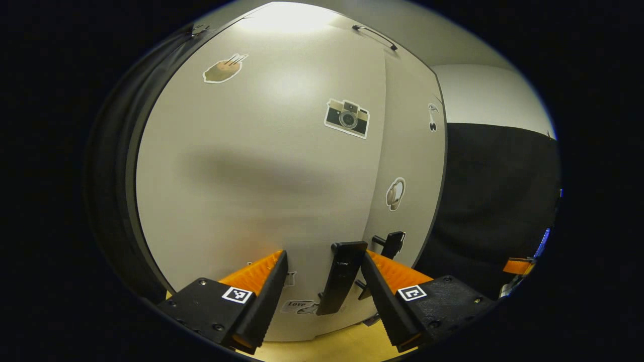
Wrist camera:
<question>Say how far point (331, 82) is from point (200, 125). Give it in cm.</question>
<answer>About 12.6 cm.</answer>
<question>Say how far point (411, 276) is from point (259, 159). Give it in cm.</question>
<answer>About 15.6 cm.</answer>
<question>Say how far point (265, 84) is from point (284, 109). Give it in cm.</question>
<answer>About 3.2 cm.</answer>
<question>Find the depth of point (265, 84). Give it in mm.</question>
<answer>About 105 mm.</answer>
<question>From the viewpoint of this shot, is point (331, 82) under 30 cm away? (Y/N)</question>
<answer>Y.</answer>
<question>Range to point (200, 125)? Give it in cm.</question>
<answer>About 9.2 cm.</answer>
